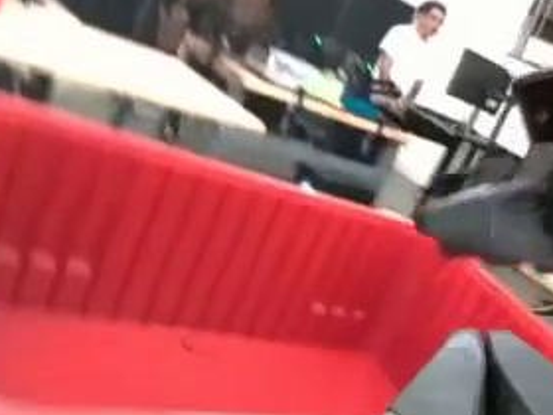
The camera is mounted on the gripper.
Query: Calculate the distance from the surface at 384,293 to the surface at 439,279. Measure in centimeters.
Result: 7.2 centimetres
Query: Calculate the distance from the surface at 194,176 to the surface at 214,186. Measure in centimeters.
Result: 2.2 centimetres
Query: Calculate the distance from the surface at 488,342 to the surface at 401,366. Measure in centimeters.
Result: 70.8 centimetres
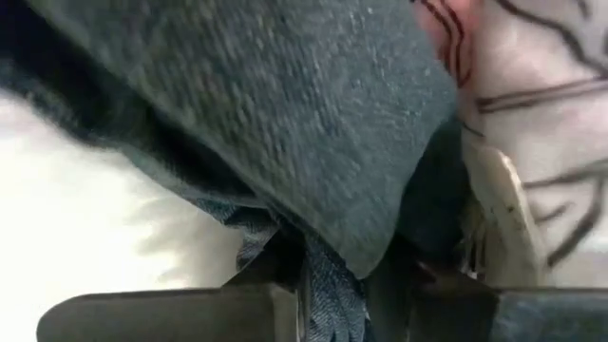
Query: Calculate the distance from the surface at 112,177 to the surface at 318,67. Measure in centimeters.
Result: 7.9 centimetres
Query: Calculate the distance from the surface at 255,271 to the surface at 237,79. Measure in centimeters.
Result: 4.4 centimetres
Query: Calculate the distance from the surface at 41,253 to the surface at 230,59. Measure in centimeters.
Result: 8.3 centimetres
